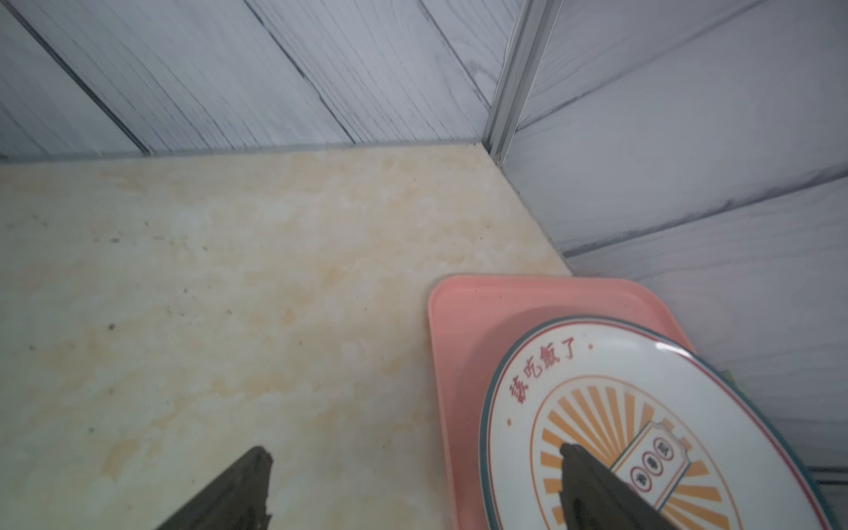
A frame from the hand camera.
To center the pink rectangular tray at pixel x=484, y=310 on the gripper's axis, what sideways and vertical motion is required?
Move 5.1 cm to the right and 3.8 cm down.

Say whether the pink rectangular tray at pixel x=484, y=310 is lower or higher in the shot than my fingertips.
The pink rectangular tray at pixel x=484, y=310 is higher in the shot.

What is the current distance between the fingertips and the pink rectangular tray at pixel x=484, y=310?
15.6 cm away.

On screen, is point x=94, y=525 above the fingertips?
No.

